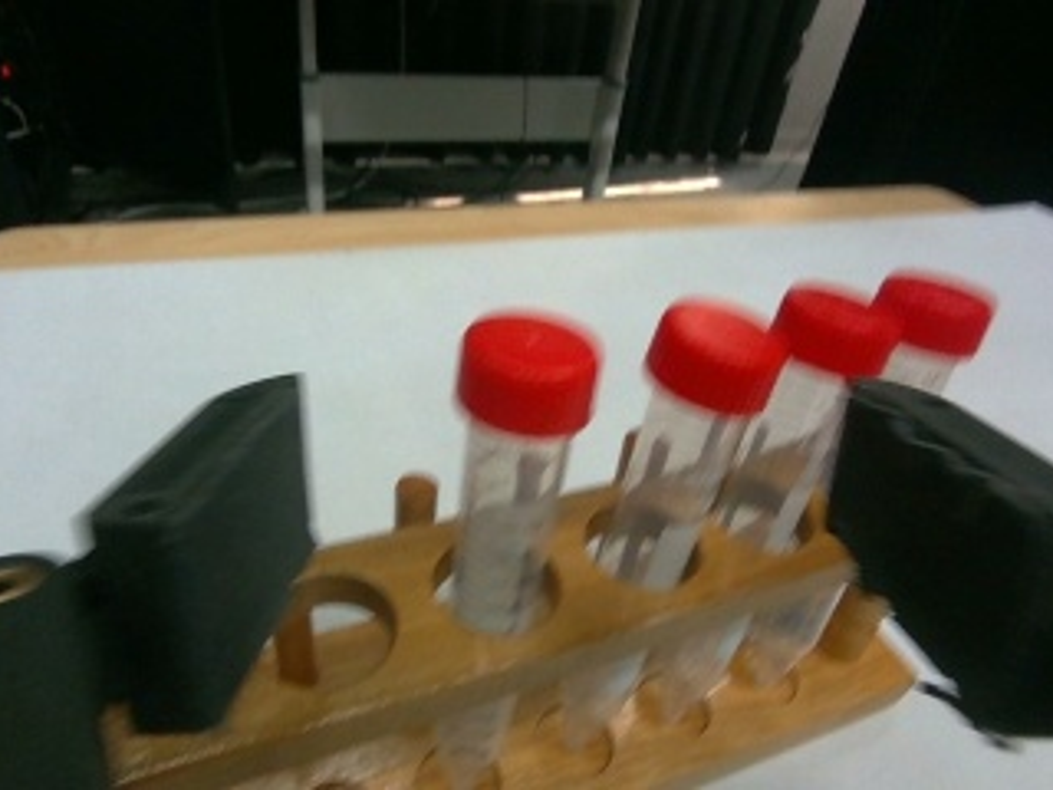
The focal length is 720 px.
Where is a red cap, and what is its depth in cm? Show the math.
Pixel: (531, 360)
Edges: (462, 362), (592, 384)
Size in pixels = sqrt((592 - 462)^2 + (384 - 362)^2) = 132 px
Physical size: about 1.9 cm
Distance = focal length * physical size / size in pixels = 720 * 1.9 / 132 = 10.4 cm
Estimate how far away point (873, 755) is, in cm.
19.9
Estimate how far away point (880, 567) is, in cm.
8.3
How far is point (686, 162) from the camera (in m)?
2.51
